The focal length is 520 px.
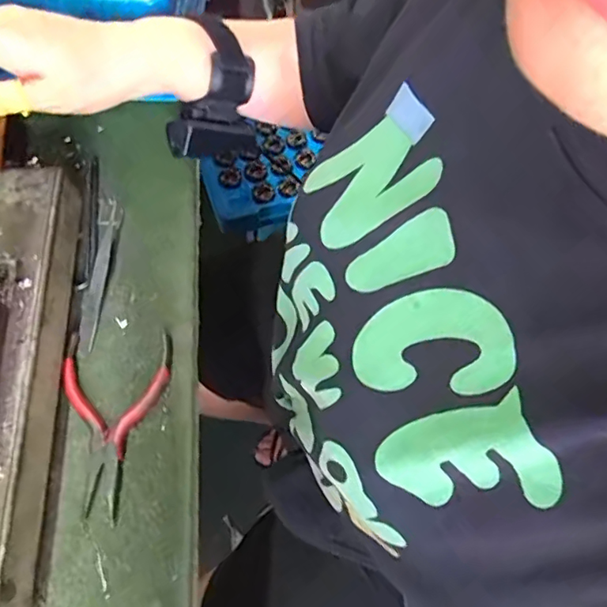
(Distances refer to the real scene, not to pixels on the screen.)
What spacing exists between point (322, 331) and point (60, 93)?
227 millimetres

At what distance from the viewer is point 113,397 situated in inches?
13.86

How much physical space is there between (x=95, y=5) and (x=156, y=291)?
20.9 centimetres

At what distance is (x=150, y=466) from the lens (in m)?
0.33

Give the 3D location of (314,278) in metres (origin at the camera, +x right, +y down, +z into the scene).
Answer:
(0.006, -0.015, 0.307)

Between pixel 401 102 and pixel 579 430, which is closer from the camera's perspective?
pixel 579 430

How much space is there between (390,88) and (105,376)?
0.26m

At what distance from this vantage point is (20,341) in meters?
0.32

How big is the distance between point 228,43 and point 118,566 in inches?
14.07

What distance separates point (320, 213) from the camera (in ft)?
0.99

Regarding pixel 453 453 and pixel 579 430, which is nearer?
pixel 579 430

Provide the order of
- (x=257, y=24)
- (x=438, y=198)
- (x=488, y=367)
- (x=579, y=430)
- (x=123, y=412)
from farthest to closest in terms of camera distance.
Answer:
(x=257, y=24), (x=123, y=412), (x=438, y=198), (x=488, y=367), (x=579, y=430)

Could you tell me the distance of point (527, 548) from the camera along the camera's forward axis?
7.63 inches

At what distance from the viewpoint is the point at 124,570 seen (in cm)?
30.9

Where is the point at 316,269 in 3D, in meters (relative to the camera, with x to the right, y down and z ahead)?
(0.008, -0.020, 0.304)

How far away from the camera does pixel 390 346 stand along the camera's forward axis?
0.833 feet

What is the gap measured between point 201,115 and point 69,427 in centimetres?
24.5

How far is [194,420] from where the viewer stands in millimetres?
353

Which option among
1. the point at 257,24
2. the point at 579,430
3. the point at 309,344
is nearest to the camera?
the point at 579,430

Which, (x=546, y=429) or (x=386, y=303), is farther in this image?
(x=386, y=303)

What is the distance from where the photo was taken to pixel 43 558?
0.31 meters

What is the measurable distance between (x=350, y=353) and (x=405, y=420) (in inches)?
2.00

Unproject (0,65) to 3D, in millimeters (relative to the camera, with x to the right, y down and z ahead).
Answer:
(-185, -145, 314)
